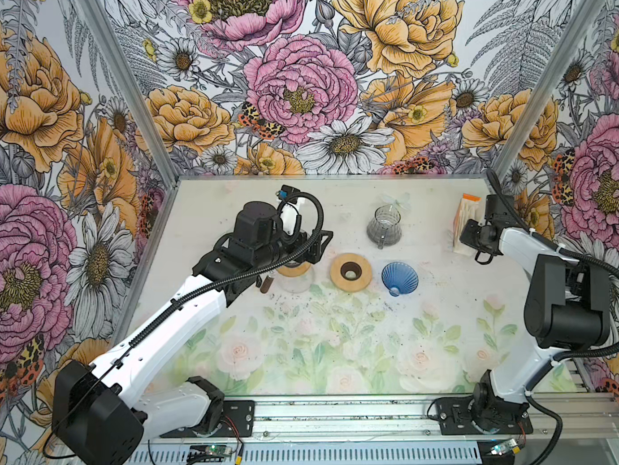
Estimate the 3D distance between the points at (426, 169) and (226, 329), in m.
0.877
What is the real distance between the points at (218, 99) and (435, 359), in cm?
94.6
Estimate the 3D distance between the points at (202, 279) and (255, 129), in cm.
70.9
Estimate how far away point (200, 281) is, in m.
0.523
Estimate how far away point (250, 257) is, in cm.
57.2
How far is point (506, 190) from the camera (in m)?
1.232
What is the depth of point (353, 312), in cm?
91.6
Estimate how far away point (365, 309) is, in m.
0.919
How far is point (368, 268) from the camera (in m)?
0.980
